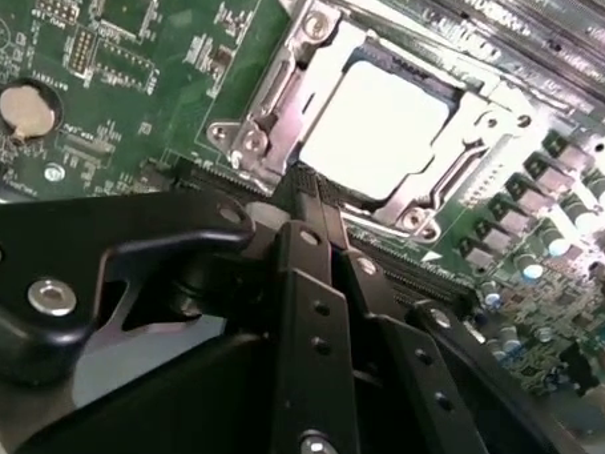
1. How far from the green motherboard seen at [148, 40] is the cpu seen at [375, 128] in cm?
8.3cm
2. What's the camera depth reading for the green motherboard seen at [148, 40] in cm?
17.6cm
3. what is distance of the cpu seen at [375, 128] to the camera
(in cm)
18.6cm
